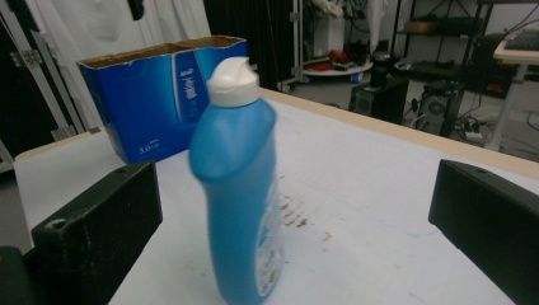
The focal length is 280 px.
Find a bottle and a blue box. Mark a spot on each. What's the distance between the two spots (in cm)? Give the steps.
Bottle: at (233, 142), depth ≈ 16.7 cm
Blue box: at (145, 81), depth ≈ 40.2 cm
Gap across the image ≈ 18.6 cm
Depth gap = 40.2 - 16.7 = 23.5 cm
Distance = √(gap across the image² + depth gap²) = √(18.6² + 23.5²) = 30.0 cm
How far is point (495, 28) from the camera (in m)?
2.338
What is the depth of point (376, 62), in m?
2.854
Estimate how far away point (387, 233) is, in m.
0.299
